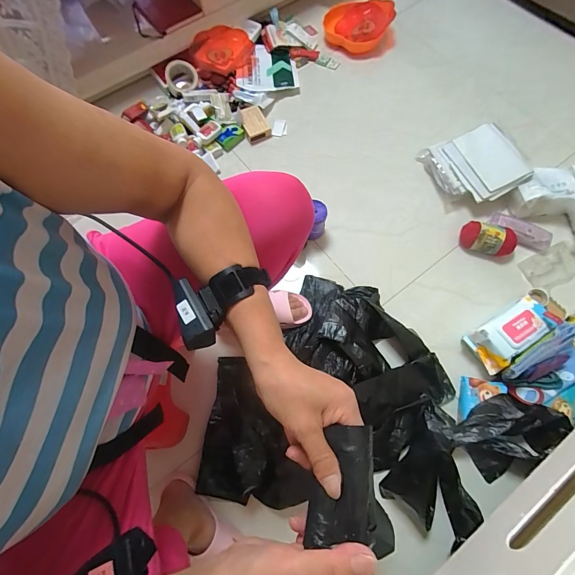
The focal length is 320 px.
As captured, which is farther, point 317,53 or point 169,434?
point 317,53

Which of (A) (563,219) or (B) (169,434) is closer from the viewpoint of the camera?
(B) (169,434)

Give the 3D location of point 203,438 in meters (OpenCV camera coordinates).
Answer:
(-0.189, 0.342, 0.731)

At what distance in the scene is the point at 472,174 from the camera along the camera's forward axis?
0.874 m

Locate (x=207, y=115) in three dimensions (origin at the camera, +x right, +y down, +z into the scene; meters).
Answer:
(-0.253, -0.542, 1.015)

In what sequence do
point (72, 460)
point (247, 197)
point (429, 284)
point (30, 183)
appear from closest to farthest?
1. point (30, 183)
2. point (72, 460)
3. point (247, 197)
4. point (429, 284)

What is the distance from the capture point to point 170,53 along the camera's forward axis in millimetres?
1086

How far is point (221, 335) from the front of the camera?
2.612 feet

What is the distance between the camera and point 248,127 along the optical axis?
100.1cm

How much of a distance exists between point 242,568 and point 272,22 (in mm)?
1451

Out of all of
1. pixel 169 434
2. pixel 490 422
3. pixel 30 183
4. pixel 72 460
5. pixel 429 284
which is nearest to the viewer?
pixel 30 183

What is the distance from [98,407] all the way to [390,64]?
1.362 meters

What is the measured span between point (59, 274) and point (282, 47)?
1.228m

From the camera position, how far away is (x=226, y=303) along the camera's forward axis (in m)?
0.308

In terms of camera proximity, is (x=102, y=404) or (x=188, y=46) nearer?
(x=102, y=404)

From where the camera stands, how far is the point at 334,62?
1135mm

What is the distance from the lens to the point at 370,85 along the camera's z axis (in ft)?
3.701

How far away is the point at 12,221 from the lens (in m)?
0.221

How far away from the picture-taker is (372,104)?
3.573 feet

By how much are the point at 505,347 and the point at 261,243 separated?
1.992 ft

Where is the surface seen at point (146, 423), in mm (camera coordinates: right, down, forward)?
(-193, 186, 441)

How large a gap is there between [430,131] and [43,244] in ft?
3.594

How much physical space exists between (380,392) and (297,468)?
23.1cm
